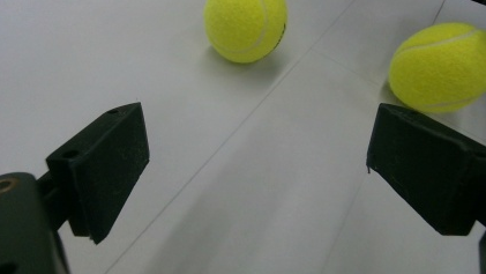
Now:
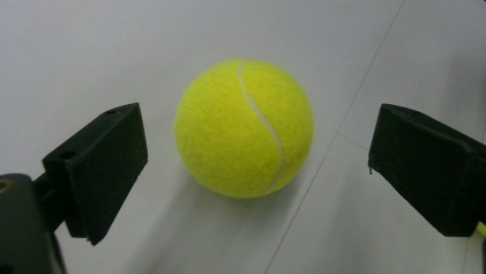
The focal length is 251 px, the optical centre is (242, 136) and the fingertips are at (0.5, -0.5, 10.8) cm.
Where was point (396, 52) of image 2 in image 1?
[360, 10]
